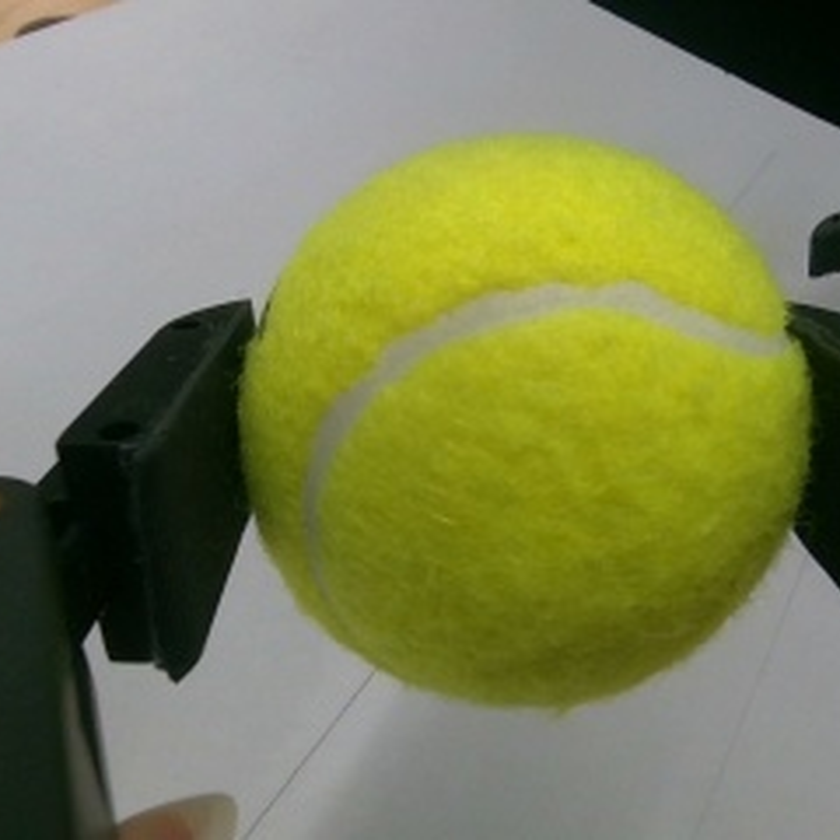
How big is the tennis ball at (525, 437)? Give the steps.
Real size ≈ 6.5 cm
Edges: (525, 138), (525, 705)
Size in the image = 705 - 138 = 567 px
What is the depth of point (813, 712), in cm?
22.6
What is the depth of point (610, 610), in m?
0.080
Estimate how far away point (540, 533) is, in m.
0.077
